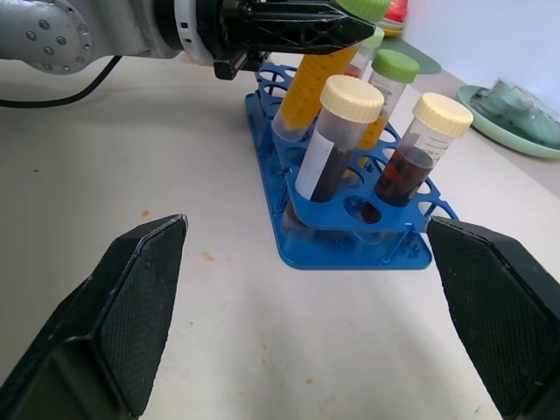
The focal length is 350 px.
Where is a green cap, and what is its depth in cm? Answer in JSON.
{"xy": [395, 66], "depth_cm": 25.1}
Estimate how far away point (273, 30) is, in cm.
21.1
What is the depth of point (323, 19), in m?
0.20
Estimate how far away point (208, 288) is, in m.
0.21
